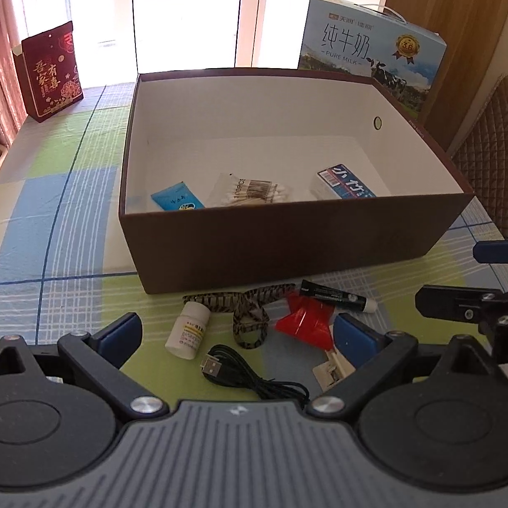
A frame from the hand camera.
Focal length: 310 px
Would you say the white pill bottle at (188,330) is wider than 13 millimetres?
yes
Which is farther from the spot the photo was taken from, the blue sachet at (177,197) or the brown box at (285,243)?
the blue sachet
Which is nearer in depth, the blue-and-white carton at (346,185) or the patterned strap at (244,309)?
the patterned strap
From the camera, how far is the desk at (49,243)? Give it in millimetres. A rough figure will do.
~313 millimetres
